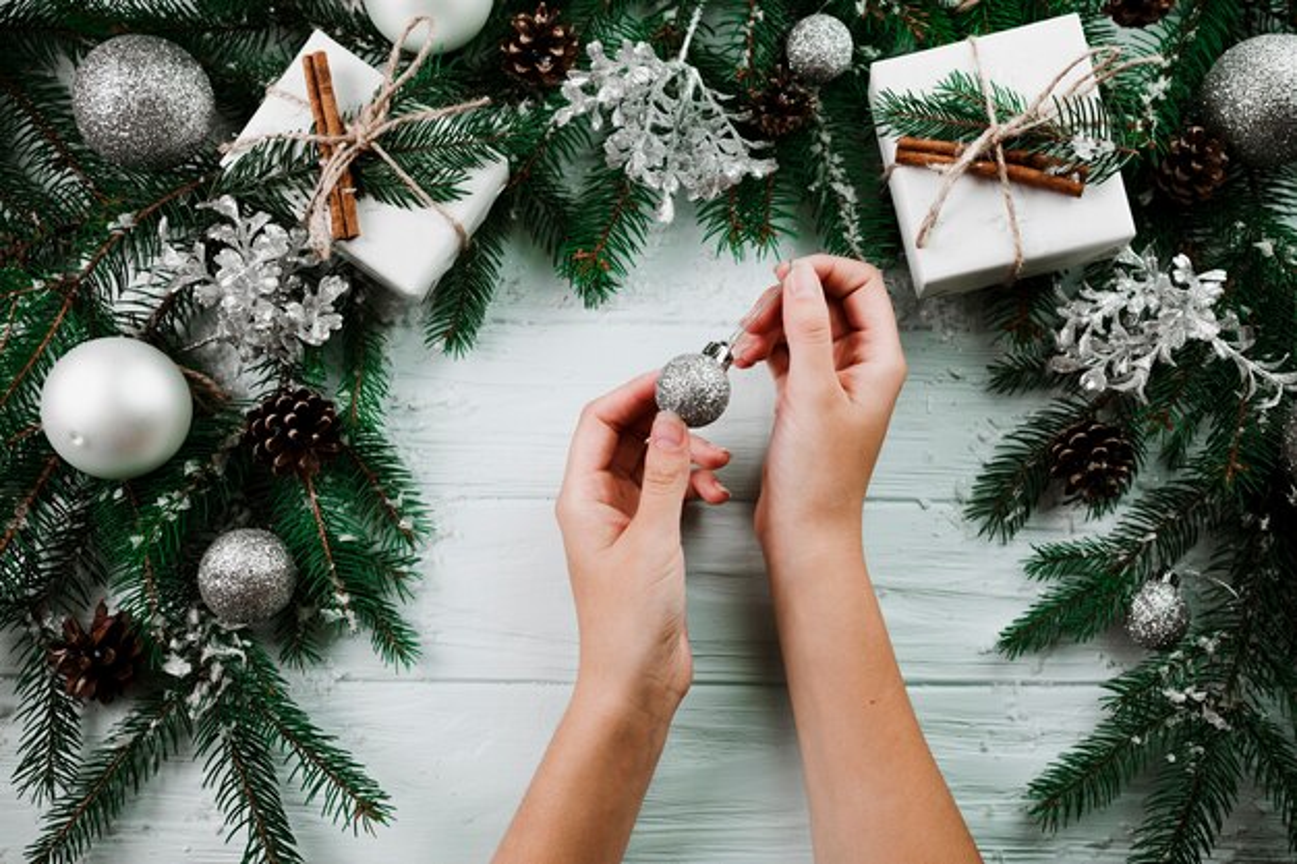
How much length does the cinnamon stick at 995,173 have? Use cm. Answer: 9.9 centimeters end to end.
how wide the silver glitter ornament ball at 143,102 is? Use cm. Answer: My estimate is 7.5 centimeters.
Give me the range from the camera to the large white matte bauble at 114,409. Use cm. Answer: About 90.7 centimeters from the camera.
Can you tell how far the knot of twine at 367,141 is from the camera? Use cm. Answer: It's about 93.1 centimeters away.
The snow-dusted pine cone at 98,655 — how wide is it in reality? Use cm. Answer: Maybe 4.5 centimeters.
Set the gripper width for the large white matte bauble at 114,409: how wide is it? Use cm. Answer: I'd say 7.6 centimeters.
